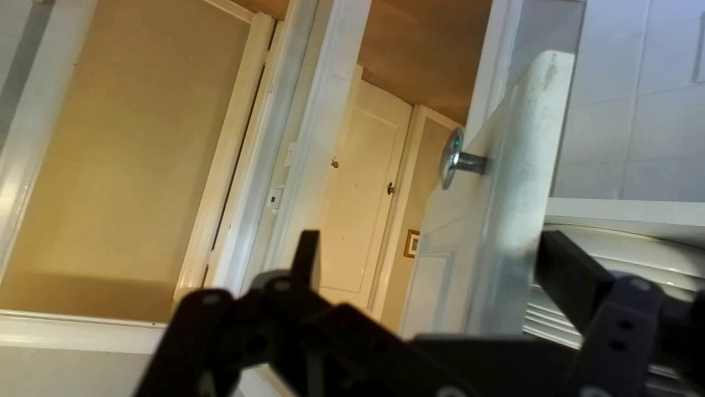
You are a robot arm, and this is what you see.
Operator: Guess how far pixel x=276, y=233 is from the lens. Use m.
Robot: approx. 1.64 m
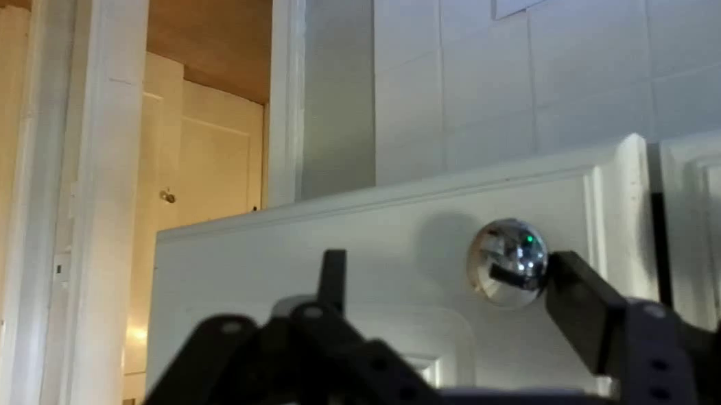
Operator: Guess how far pixel x=172, y=397 is from the lens. Use m.
Robot: approx. 0.09 m
